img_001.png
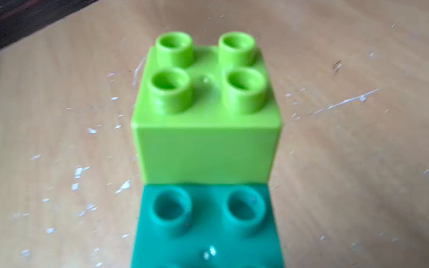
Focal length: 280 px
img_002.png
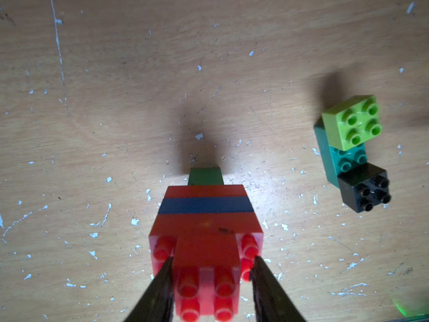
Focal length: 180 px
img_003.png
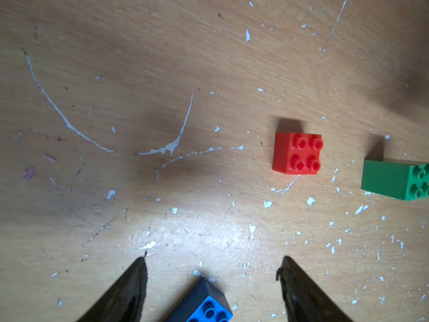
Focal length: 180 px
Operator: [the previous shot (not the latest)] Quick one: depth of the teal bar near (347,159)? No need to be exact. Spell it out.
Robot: eighteen centimetres
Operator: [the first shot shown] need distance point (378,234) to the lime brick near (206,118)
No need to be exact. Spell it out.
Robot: seventeen centimetres
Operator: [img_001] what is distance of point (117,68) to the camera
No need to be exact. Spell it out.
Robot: thirty-six centimetres
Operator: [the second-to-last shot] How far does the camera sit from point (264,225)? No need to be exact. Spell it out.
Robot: twenty-two centimetres
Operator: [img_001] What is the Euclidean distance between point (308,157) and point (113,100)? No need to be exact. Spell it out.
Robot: twenty-two centimetres
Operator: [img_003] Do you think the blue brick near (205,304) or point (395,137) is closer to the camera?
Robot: the blue brick near (205,304)
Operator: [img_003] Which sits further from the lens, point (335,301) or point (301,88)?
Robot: point (335,301)
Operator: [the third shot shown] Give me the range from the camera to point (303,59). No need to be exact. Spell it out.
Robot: sixteen centimetres
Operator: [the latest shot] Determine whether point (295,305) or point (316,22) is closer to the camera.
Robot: point (295,305)
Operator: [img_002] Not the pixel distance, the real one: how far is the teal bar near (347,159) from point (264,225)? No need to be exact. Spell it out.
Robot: eleven centimetres
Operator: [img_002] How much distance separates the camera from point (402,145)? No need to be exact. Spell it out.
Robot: twenty centimetres
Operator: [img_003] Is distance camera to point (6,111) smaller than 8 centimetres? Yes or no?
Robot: no
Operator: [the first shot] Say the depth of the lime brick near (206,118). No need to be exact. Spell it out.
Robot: six centimetres
